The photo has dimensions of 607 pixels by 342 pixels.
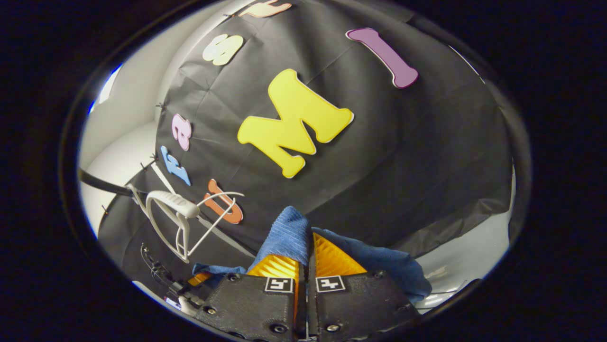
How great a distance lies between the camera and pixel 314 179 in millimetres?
540

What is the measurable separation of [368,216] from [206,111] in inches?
34.49

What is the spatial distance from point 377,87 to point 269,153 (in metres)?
0.440

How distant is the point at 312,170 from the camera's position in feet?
1.723

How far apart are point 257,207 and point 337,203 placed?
366 mm

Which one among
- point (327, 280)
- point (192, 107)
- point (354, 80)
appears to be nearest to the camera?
point (327, 280)

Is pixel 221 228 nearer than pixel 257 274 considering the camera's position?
No

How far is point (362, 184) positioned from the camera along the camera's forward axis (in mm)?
506

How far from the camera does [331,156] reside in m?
0.484

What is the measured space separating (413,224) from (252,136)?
0.855 metres

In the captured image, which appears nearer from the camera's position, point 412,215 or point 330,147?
point 330,147

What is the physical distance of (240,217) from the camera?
74.2 centimetres

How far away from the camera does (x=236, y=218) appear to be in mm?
756

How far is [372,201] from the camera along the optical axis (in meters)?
0.534

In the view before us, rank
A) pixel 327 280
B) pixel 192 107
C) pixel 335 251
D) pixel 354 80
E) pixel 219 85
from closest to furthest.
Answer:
pixel 327 280 → pixel 335 251 → pixel 354 80 → pixel 219 85 → pixel 192 107

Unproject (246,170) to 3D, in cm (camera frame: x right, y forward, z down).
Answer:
(-24.3, 60.2, -2.1)

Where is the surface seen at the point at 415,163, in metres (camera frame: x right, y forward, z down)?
(0.389, 0.434, -0.047)

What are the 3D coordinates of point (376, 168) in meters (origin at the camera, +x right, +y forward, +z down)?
(0.238, 0.469, -0.023)

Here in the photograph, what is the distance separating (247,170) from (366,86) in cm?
56.0

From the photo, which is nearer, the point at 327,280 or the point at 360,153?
the point at 327,280

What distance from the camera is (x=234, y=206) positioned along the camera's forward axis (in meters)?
0.720

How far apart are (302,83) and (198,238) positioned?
117.1cm

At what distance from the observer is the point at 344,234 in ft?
2.087
